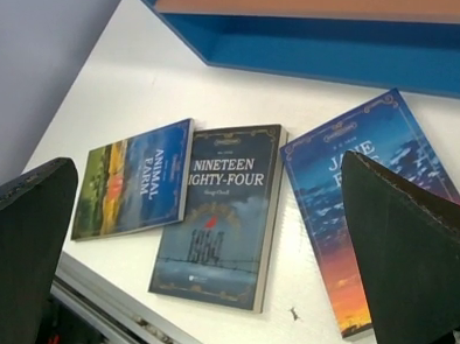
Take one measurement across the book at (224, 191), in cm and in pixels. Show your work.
Actual size ≈ 20.2 cm
Edge pixels: (204, 301), (237, 129)
Apparent size = √((237 − 204)² + (301 − 129)²) = 175 px
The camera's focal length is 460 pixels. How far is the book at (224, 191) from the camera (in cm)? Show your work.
Distance = focal length × actual size ÷ apparent size = 460 × 20.2 ÷ 175 = 53.1 cm
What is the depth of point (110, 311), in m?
0.576
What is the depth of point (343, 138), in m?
0.490
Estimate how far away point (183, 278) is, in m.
0.517
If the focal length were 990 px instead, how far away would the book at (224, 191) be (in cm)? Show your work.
Distance = focal length × actual size ÷ apparent size = 990 × 20.2 ÷ 175 = 114.3 cm
